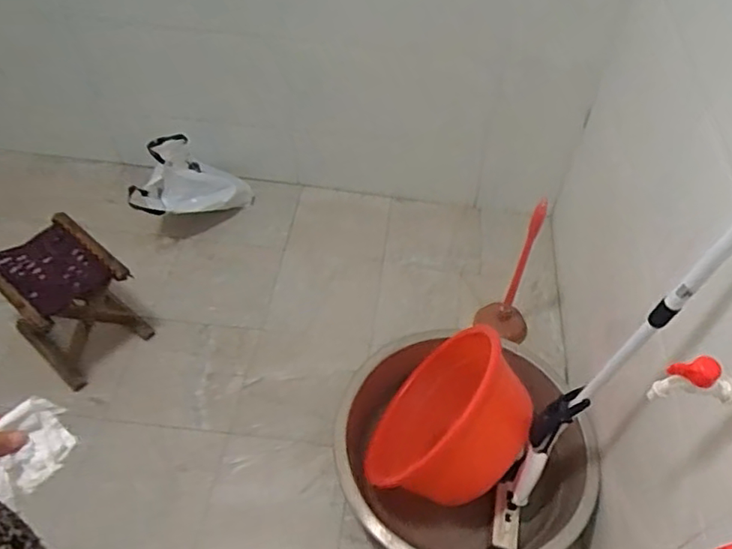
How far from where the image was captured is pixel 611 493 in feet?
3.58

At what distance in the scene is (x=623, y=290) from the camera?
5.041 feet

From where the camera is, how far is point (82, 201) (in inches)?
76.63

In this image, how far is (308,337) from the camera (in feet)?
5.01

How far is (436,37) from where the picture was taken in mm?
1514

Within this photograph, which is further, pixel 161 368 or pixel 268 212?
pixel 268 212

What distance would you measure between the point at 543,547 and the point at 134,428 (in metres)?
0.91

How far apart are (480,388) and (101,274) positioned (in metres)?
0.83

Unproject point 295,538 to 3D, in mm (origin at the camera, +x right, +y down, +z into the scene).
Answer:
(-142, 535, 1223)

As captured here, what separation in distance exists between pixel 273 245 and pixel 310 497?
74.1 centimetres

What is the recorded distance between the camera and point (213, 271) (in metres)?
1.63

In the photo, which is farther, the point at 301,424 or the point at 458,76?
the point at 458,76

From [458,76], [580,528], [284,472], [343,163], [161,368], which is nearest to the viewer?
[580,528]

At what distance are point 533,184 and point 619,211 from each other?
0.42m

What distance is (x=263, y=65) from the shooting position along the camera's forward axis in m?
1.60

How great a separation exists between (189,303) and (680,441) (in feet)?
3.89

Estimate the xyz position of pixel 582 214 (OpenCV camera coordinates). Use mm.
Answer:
(604, -169, 1629)

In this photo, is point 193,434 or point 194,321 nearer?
point 193,434

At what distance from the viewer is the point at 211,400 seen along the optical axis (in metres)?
1.41

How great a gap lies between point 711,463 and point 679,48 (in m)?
1.03

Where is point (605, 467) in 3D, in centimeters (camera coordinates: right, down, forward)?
(46.1, 37.2, 112.1)

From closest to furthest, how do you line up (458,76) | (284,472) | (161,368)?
(284,472) < (161,368) < (458,76)

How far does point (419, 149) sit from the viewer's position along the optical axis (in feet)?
6.08
